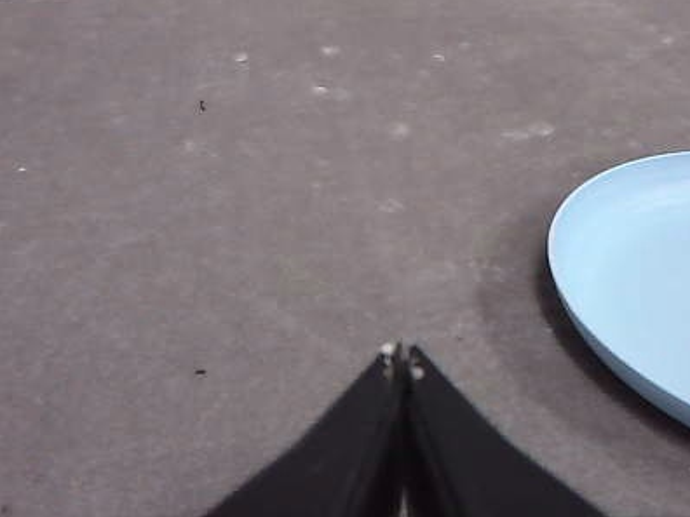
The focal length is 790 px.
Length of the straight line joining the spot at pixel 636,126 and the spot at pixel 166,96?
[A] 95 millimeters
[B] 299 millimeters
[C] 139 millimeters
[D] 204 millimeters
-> [B]
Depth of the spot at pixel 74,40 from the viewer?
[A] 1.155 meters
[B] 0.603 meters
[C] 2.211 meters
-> [B]
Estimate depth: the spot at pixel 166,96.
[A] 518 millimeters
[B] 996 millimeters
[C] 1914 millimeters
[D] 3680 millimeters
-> [A]
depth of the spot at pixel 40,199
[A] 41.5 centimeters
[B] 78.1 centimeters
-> [A]
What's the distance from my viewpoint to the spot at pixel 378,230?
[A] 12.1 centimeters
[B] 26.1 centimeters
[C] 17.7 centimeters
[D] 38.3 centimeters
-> [D]
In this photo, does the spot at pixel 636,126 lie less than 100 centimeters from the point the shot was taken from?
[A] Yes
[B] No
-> [A]
